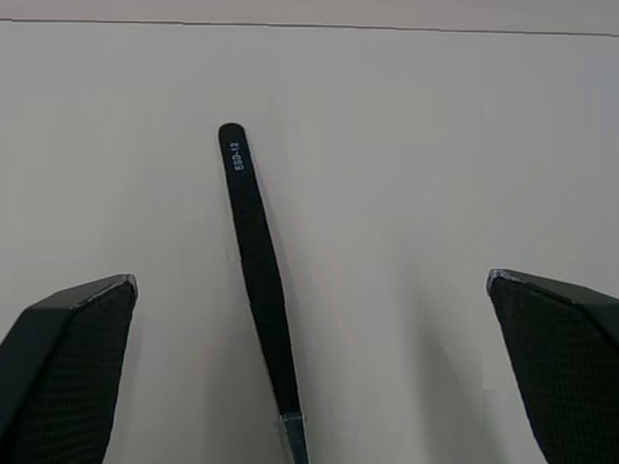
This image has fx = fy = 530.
**What depth would a depth sensor at the camera report for the spot at [79, 334] (cm)? Return JSON.**
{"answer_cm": 7.1}

**What depth would a depth sensor at the camera report for the spot at [178, 174] (cm)? Return JSON.**
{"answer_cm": 15.8}

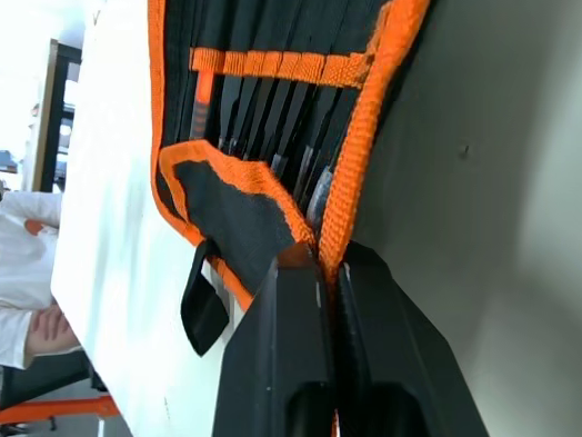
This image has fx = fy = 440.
**What depth would a depth sensor at the camera report for the spot at [522, 109] (cm)? Return JSON.**
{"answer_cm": 9.5}

**What depth would a depth sensor at the camera report for the spot at [549, 255] (cm)? Return JSON.**
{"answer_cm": 8.9}

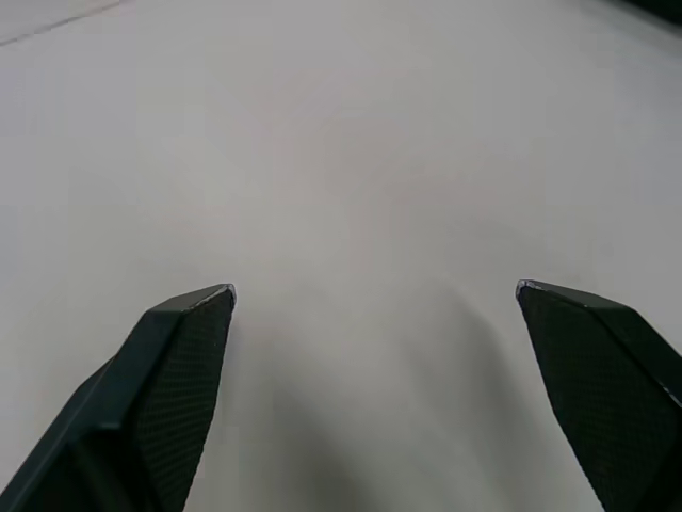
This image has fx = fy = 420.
**What depth would a depth sensor at the camera report for the spot at [634, 317] (cm)? Return JSON.**
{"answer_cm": 7.0}

**What depth would a depth sensor at the camera report for the spot at [396, 385] (cm)? Return JSON.**
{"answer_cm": 11.4}

